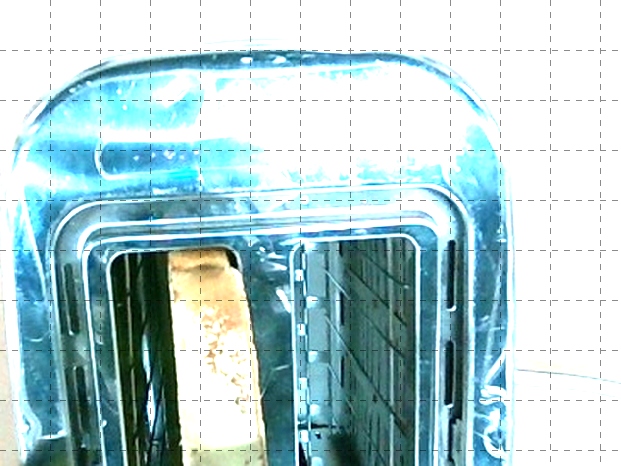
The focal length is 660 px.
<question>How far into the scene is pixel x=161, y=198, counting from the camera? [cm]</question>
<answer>17.7 centimetres</answer>
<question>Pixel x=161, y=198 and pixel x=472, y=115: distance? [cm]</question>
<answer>8.9 centimetres</answer>
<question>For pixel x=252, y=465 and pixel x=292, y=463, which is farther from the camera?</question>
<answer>Pixel x=292, y=463</answer>
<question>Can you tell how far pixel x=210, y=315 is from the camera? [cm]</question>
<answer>16.7 centimetres</answer>
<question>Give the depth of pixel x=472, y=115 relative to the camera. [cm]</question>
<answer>18.8 centimetres</answer>
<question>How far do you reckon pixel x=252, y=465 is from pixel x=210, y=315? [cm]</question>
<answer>3.9 centimetres</answer>
